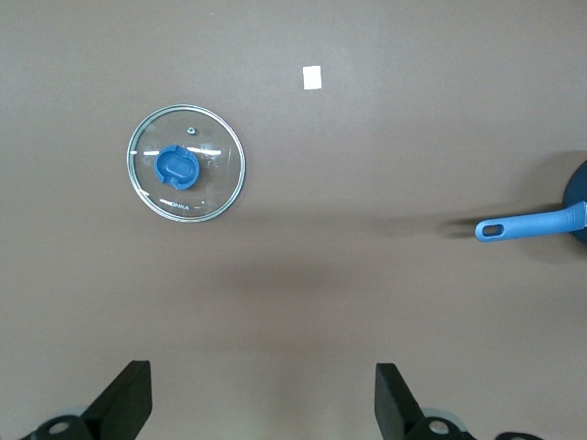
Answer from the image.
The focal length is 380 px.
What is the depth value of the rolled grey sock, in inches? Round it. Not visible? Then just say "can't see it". can't see it
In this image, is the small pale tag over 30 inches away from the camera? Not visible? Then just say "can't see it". No.
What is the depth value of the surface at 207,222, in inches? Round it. Around 23 inches.
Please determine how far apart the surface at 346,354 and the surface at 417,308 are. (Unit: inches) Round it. Around 5 inches.
